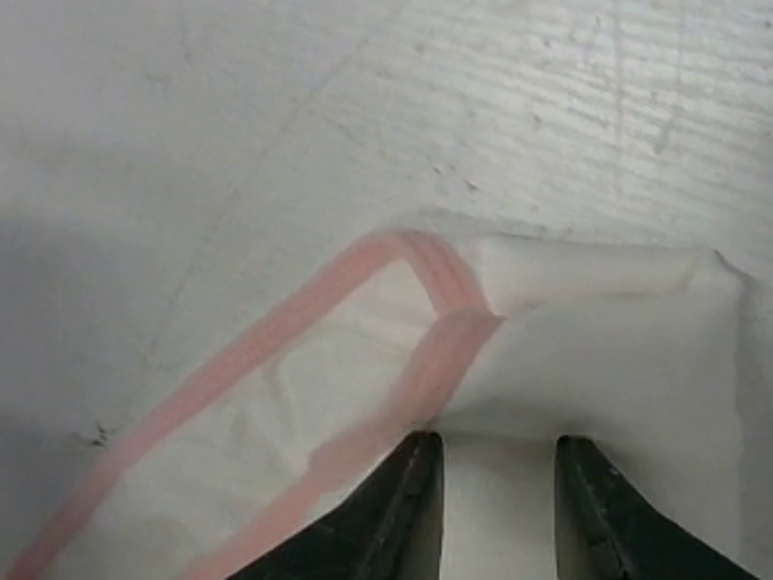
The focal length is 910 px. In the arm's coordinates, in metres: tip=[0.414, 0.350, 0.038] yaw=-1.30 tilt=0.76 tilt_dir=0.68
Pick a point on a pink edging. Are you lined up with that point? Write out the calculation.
Pink edging: pixel (435, 374)
Going straight down, the gripper lands at: (525, 405)
Gap right in the image ≈ -0.020 m
Gap up in the image ≈ 0.004 m
Image right, in the arm's axes = (cos(yaw), sin(yaw)) = (cos(-1.30), sin(-1.30)) = (0.267, -0.964)
Image up, in the arm's axes = (-sin(yaw), cos(yaw)) = (0.964, 0.267)
Move = gap right × image right + gap up × image up = -0.020 × (0.267, -0.964) + 0.004 × (0.964, 0.267) = (-0.001, 0.020) m
Target = tip + move = (0.414, 0.350) + (-0.001, 0.020) = (0.413, 0.370) m
Length of the move = √((-0.001)² + 0.020²) = 0.02002 m
Lined up (within 0.02 m)? 0.02002 ≥ 0.02, so no
